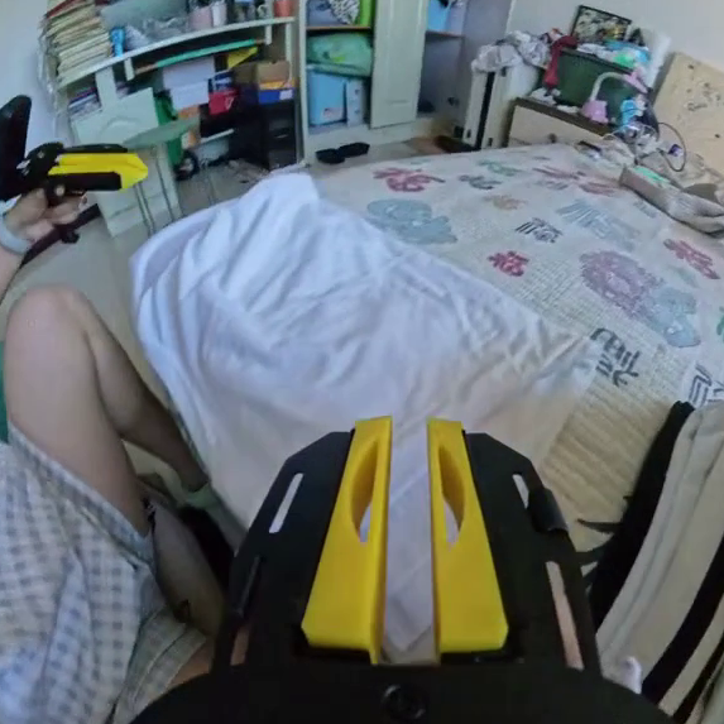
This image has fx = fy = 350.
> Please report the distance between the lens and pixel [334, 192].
537 millimeters.
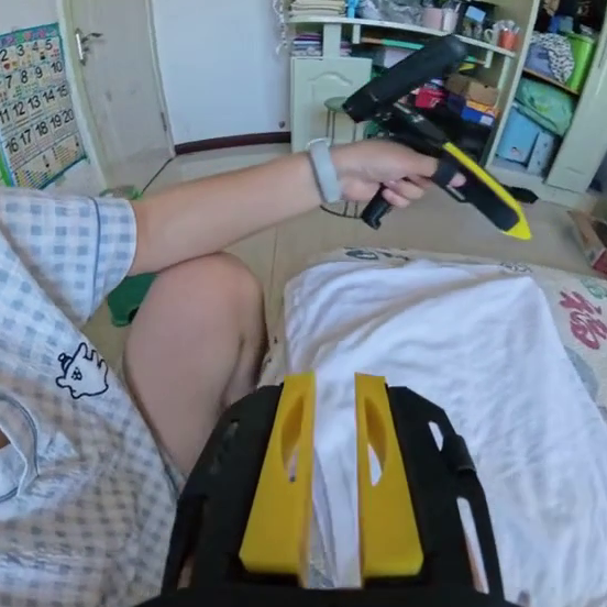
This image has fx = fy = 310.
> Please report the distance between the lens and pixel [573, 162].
1488 millimeters.
